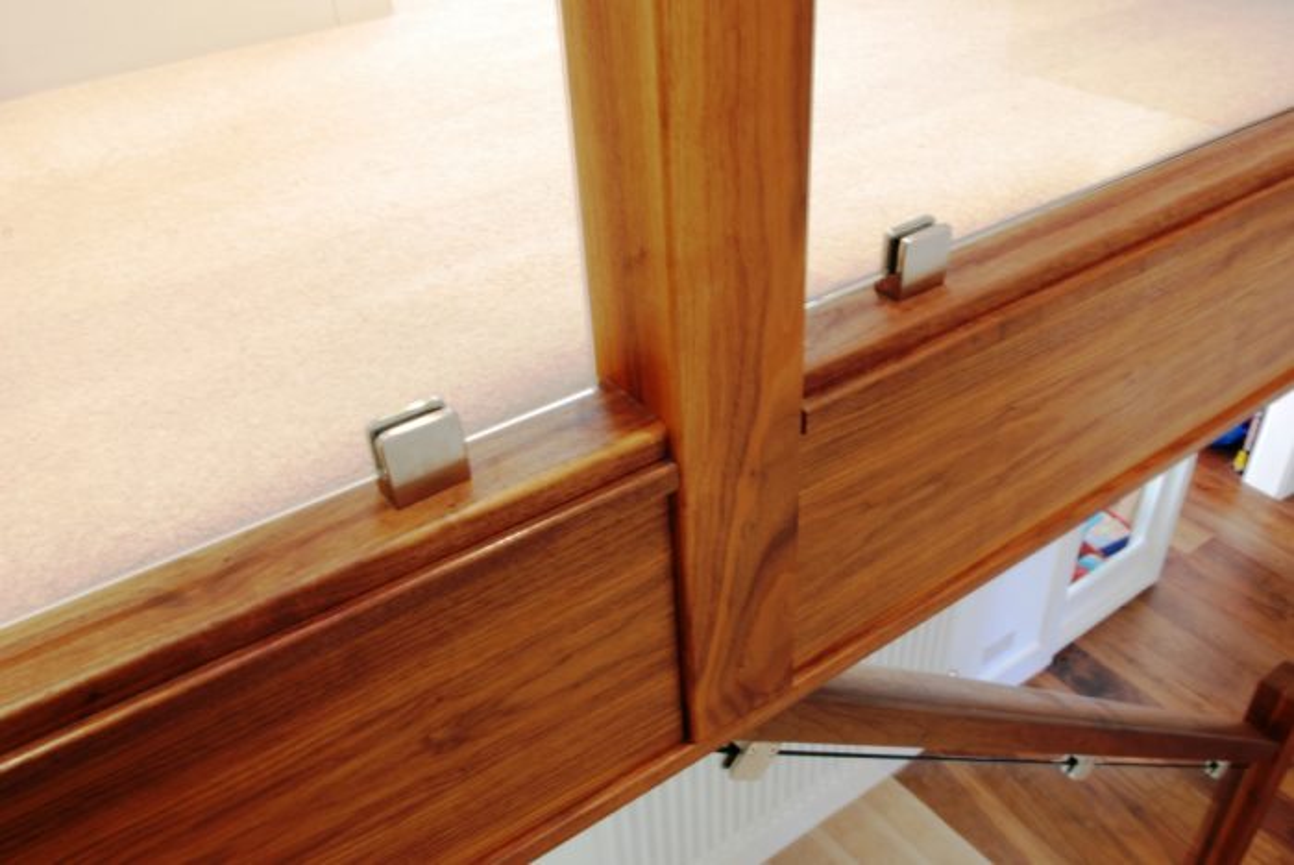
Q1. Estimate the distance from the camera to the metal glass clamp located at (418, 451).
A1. 0.774 m

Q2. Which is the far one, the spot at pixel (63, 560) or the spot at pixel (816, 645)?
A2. The spot at pixel (816, 645)

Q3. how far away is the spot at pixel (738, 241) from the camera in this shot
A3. 0.780 m

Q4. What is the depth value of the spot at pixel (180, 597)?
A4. 0.746 m

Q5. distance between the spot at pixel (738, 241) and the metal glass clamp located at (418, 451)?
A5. 0.192 m

